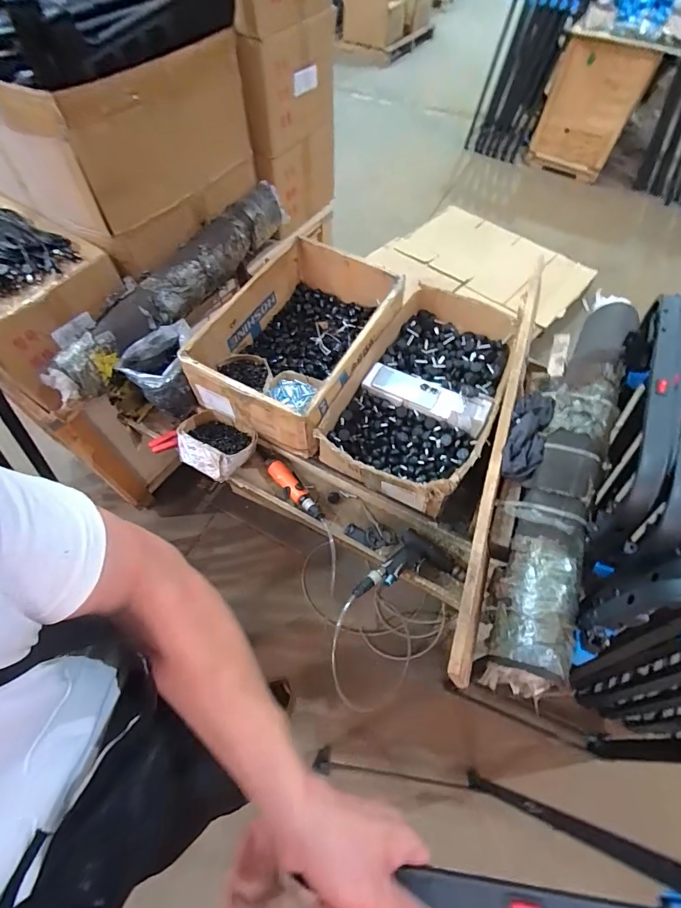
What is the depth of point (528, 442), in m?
0.82
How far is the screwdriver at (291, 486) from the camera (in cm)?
97.0
